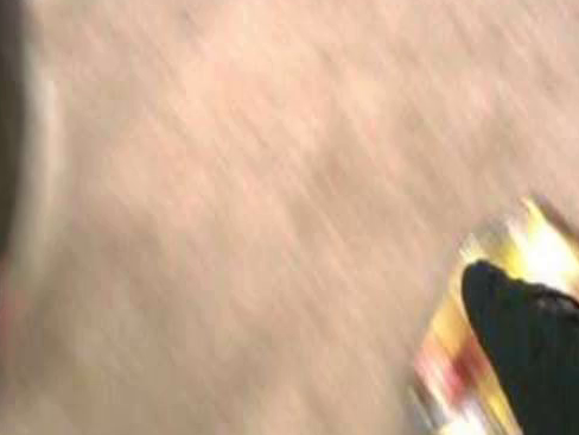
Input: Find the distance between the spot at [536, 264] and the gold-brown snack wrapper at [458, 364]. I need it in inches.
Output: 4.0 inches
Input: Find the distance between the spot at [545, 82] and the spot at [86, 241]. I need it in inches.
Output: 16.9 inches
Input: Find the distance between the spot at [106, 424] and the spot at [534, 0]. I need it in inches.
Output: 20.1 inches
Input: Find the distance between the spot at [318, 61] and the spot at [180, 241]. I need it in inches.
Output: 7.9 inches
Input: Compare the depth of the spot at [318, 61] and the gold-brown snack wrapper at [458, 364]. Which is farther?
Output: the spot at [318, 61]
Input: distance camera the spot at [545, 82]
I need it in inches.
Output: 22.9 inches
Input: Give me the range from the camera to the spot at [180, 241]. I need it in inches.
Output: 19.2 inches
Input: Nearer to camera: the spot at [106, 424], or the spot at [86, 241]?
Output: the spot at [106, 424]
